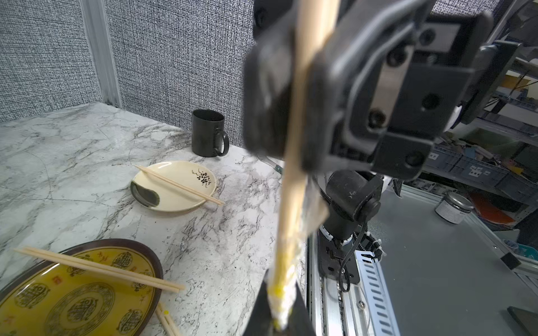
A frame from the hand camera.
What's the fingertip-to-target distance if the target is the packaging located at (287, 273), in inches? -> Around 1.6 inches to the packaging located at (287, 273).
